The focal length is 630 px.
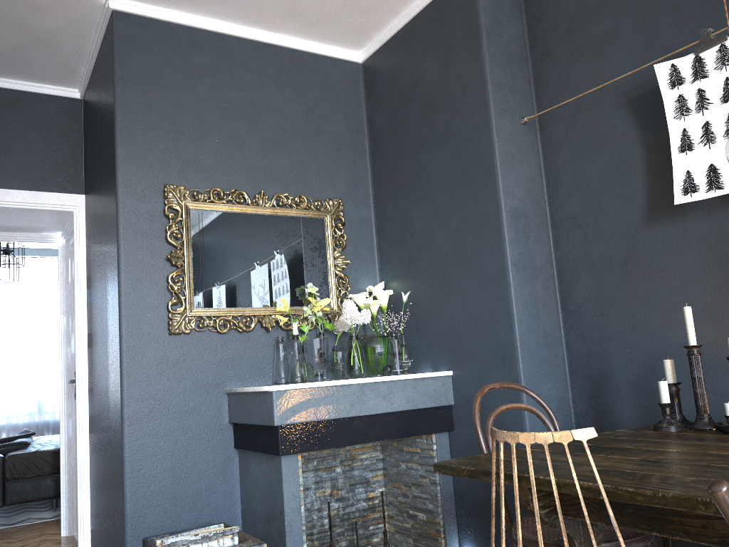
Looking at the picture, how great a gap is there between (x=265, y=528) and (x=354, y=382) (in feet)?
2.58

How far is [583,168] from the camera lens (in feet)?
9.53

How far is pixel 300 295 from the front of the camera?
139 inches

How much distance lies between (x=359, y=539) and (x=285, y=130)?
7.66ft

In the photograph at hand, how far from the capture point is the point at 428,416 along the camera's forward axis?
3.15 meters

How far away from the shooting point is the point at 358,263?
3779 mm

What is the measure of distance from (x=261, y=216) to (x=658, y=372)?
6.94 feet

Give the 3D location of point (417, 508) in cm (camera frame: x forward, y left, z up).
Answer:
(330, -28, -118)

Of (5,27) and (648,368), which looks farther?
(5,27)

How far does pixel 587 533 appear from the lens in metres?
1.80

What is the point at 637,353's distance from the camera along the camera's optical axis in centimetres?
266

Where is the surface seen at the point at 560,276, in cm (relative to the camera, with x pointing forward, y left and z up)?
(302, -94, 3)

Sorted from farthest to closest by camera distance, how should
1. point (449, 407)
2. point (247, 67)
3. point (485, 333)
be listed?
point (247, 67) → point (449, 407) → point (485, 333)

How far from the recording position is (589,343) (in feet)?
9.43

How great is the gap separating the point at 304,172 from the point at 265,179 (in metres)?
0.26

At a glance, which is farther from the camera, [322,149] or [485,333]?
[322,149]

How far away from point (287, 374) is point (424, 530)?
107 cm

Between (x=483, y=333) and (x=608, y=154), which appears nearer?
(x=608, y=154)

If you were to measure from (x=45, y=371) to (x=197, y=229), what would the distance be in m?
5.74

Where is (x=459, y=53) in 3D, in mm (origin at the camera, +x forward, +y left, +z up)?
(3202, -482, 1169)

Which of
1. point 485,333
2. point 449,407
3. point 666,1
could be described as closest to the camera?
point 666,1

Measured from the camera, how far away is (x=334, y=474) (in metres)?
3.43

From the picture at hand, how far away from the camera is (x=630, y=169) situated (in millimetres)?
2694
